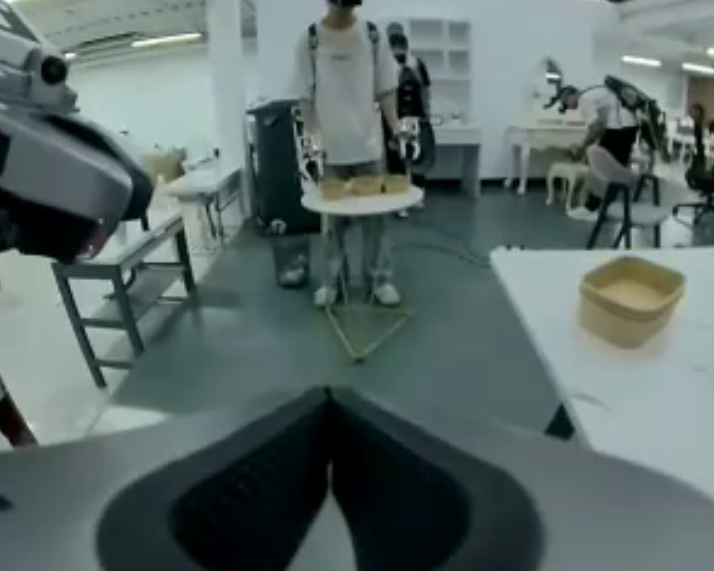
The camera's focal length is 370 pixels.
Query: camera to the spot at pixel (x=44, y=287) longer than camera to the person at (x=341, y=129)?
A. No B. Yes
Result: B
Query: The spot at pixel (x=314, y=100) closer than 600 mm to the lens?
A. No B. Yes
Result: A
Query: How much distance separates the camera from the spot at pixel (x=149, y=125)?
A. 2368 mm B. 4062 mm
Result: B
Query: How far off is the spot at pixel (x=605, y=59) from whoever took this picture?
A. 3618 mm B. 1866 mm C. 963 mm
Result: A
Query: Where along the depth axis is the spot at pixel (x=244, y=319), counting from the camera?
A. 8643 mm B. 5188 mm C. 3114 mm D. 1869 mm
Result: D
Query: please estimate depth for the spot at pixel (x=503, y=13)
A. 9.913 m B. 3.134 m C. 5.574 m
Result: B
